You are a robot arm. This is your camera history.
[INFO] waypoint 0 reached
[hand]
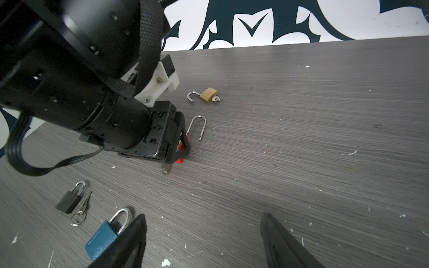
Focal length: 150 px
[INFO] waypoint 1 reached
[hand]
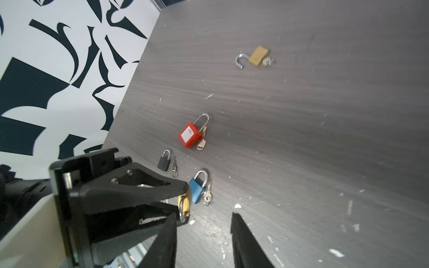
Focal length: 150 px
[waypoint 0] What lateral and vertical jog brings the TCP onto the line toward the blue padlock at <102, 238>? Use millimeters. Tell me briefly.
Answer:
Just 135 mm to the left and 119 mm down.
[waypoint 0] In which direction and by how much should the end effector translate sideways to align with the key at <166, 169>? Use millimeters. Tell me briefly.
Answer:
63 mm to the left.
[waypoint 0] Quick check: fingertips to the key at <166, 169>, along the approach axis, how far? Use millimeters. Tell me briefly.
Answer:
144 mm forward.
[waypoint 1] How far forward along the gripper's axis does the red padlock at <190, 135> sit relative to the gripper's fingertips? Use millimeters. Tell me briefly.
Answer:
The red padlock at <190, 135>: 252 mm.
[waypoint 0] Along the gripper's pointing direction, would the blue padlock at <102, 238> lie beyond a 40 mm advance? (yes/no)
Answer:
yes
